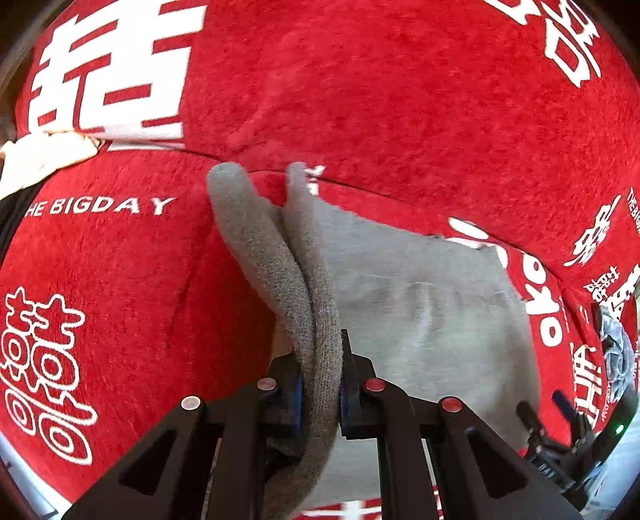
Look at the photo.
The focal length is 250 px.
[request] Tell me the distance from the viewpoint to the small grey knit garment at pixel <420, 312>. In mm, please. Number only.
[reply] 222
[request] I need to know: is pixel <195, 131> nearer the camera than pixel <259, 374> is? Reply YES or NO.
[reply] NO
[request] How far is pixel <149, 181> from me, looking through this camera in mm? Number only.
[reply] 234
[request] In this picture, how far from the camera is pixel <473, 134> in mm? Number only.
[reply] 193
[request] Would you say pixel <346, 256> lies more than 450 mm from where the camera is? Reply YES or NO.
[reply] NO
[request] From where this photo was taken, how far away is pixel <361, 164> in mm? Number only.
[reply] 256
